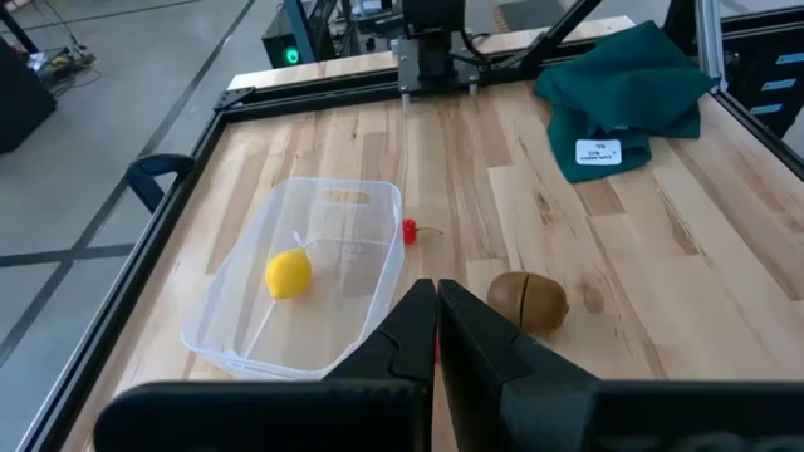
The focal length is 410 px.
distance from the brown kiwi near (526, 299) to the small red cherry near (408, 229):
17 cm.
the yellow lemon width, estimated:
5 cm.
